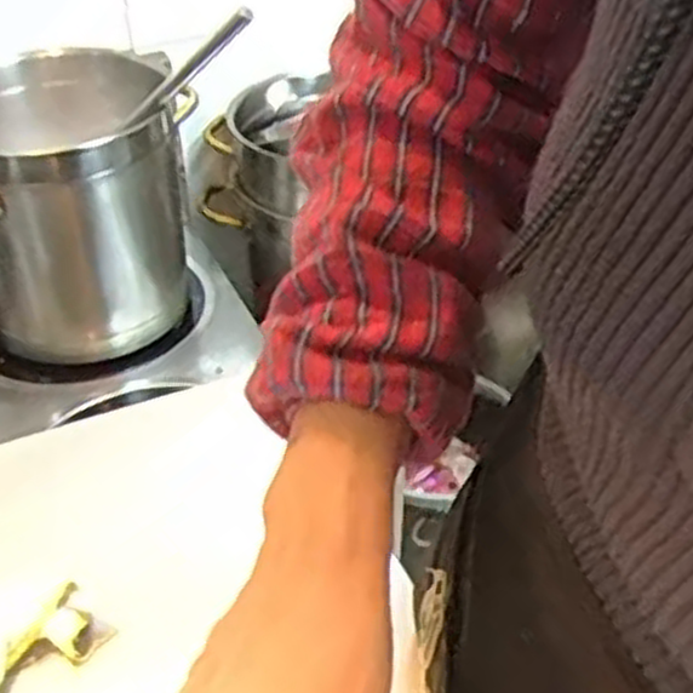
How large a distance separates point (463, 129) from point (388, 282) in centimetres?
6.4

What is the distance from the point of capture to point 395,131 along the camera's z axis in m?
0.357

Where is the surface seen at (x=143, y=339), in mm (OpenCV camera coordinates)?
(-261, -9, 1225)

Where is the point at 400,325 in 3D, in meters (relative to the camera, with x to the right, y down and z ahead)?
(0.019, -0.008, 0.345)

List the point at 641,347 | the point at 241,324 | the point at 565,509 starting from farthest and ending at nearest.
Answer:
the point at 241,324
the point at 565,509
the point at 641,347

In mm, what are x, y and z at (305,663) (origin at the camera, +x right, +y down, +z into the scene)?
(-14, 107, 322)

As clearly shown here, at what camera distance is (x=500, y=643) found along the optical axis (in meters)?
0.331

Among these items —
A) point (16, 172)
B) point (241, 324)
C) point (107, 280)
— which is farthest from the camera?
point (241, 324)

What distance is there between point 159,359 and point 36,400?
169 mm

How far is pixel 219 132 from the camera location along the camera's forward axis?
1.454 meters

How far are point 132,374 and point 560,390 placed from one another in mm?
1006

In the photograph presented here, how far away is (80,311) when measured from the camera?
118.0cm

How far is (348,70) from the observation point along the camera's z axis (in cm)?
38.4

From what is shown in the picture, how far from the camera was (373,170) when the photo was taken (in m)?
0.363

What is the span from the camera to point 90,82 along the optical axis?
1.244 metres

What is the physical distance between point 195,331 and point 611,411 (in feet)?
3.514

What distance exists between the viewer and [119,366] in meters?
1.220

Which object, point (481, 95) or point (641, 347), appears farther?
point (481, 95)

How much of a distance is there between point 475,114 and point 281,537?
0.169m

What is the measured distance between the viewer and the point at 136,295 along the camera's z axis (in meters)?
1.247

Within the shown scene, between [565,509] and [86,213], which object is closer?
[565,509]

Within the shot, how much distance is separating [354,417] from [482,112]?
0.396ft

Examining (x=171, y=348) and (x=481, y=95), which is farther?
(x=171, y=348)
